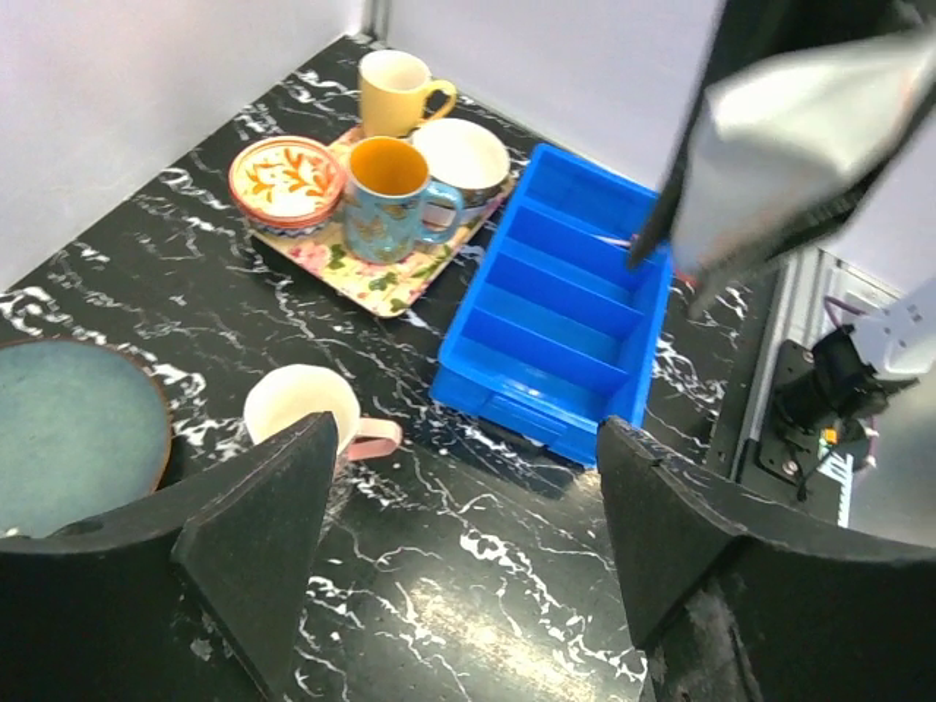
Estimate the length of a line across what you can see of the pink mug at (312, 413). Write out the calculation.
True span ≈ 12.2 cm
Opposite edges: (250, 392), (399, 442)
Apparent span = √((399 - 250)² + (442 - 392)²) = 157 px
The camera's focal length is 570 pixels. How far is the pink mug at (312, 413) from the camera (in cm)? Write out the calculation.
Distance from the camera = focal length × true span / apparent span = 570 × 12.2 / 157 = 44.3 cm
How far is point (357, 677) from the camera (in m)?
0.457
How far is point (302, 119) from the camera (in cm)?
74.8
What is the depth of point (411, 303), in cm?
63.5
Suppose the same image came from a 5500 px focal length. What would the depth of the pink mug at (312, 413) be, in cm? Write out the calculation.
Distance from the camera = focal length × true span / apparent span = 5500 × 12.2 / 157 = 427.4 cm
